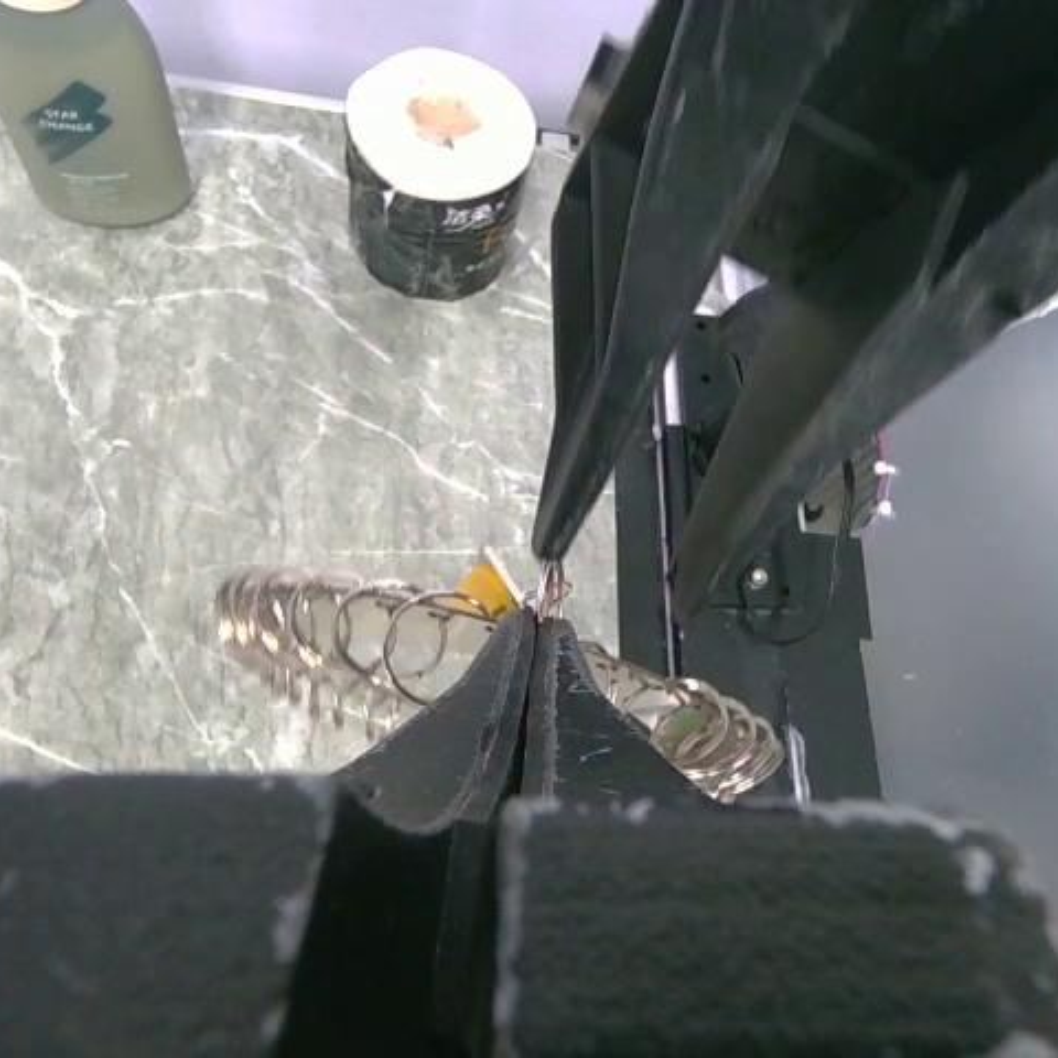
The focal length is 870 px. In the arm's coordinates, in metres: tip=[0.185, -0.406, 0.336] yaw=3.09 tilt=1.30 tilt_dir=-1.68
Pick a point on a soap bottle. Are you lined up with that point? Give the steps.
Soap bottle: at (71, 67)
Where the gripper would land if it went straight down: (433, 818)
Offset right in the image ≈ -0.208 m
Offset up in the image ≈ 0.324 m
Image right, in the arm's axes = (cos(yaw), sin(yaw)) = (cos(3.09), sin(3.09)) = (-0.999, 0.052)
Image up, in the arm's axes = (-sin(yaw), cos(yaw)) = (-0.052, -0.999)
Move = offset right · image right + offset up · image up = -0.208 · (-0.999, 0.052) + 0.324 · (-0.052, -0.999) = (0.191, -0.334) m
Target = tip + move = (0.185, -0.406) + (0.191, -0.334) = (0.376, -0.740) m
Length of the move = √(0.191² + (-0.334)²) = 0.385 m
Lined up (within 0.02 m)? 0.385 ≥ 0.02, so no
